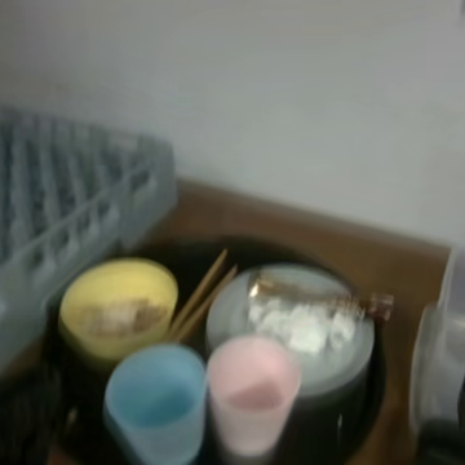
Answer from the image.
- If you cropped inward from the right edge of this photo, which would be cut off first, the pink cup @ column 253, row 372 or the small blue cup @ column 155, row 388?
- the pink cup
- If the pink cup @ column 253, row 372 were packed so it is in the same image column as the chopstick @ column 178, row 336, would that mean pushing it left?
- yes
